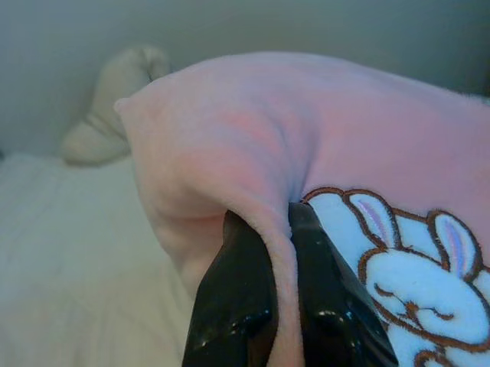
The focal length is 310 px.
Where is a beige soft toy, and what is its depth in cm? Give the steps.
Location: (96, 141)
Opposite edges: (86, 164), (150, 46)
Size in pixels = √((150 - 86)² + (164 - 46)²) = 134 px
Real size ≈ 37.3 cm
Distance from the camera = focal length × real size / size in pixels = 310 × 37.3 / 134 = 86.3 cm
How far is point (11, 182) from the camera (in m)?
0.832
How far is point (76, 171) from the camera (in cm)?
83.5
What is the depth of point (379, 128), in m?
0.132
